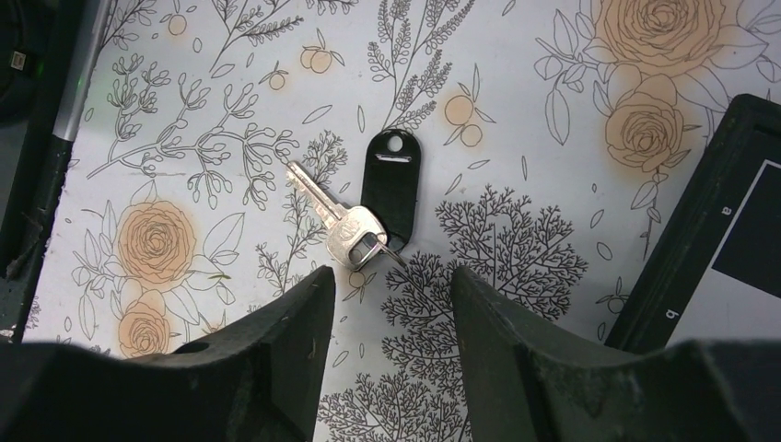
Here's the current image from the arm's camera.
> Tell me the x, y and z of the black tag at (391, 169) as seen from the camera, in centimeters, with x right, y down, z forward.
(-0.1, -2.2, 15.5)
> Tell me the x, y and z of the key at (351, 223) as seen from the camera, in centimeters, with x right, y down, z forward.
(-1.7, -0.1, 15.8)
